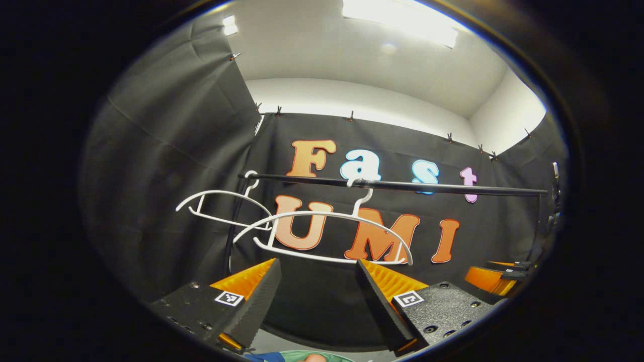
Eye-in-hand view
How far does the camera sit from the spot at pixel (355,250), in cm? 67.3
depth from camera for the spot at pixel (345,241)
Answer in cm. 72.6
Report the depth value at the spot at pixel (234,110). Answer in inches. 27.4
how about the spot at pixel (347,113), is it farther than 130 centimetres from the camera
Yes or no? no
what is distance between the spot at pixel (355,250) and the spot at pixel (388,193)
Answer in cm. 34.4
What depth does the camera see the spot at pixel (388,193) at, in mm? 743
